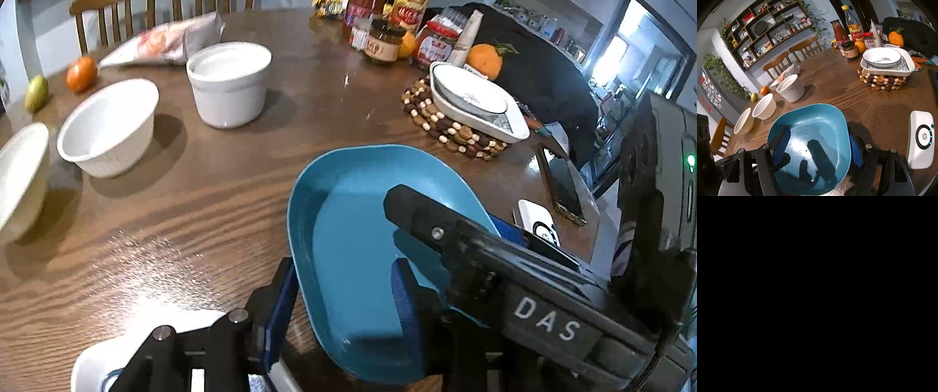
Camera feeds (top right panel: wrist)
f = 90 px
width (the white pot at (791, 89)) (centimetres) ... 7.3
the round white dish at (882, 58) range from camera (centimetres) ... 18.7
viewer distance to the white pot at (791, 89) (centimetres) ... 26.0
